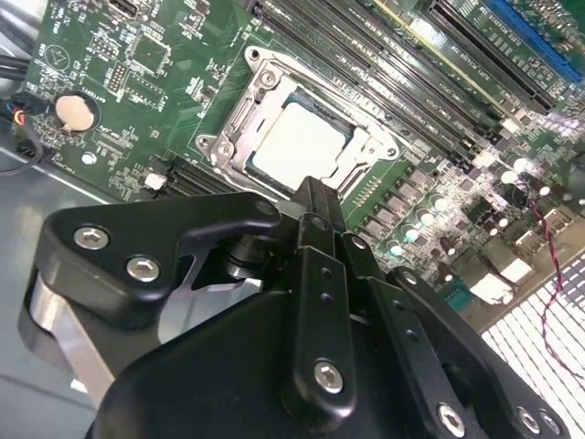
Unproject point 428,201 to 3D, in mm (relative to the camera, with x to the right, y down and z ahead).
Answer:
(88, -10, 233)

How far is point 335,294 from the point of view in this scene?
8.6 cm

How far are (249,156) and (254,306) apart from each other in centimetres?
14.3

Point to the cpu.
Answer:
[294,143]

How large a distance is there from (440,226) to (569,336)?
91 mm

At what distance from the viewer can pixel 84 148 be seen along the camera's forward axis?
8.46 inches

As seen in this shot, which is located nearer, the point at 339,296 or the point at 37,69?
the point at 339,296

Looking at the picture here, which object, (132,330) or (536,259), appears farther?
(536,259)

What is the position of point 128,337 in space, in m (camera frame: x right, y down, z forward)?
(-0.031, 0.023, 0.067)

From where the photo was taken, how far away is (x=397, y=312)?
89 millimetres

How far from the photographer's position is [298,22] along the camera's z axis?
0.181m

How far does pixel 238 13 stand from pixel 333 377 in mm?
179

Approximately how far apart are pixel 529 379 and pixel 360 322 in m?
0.171

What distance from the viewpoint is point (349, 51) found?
0.187 metres

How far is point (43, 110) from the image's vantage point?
0.202 meters

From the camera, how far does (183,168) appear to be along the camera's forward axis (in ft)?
0.707

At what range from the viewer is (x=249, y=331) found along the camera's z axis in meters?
0.073

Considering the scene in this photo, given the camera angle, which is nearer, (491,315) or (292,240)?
(292,240)
